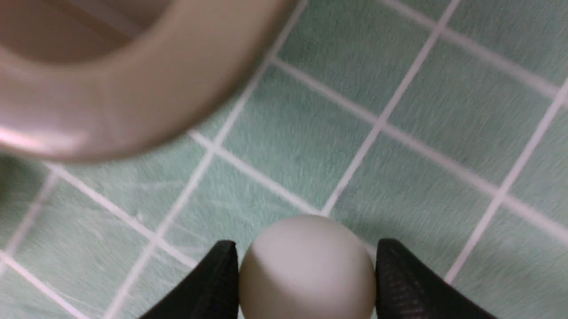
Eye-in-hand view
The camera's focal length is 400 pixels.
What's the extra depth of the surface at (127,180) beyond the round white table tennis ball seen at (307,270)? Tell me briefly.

Approximately 4.7 cm.

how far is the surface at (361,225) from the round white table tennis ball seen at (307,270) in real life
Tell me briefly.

Approximately 4.2 cm.

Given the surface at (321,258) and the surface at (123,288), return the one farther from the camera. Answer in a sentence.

The surface at (123,288) sits farther back.

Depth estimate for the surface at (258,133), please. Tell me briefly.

Approximately 14.4 cm.

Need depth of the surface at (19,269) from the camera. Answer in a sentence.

That's 14.8 cm.

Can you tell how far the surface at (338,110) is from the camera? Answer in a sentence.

That's 14.2 cm.

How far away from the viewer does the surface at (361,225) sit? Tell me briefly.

Maybe 13.7 cm.

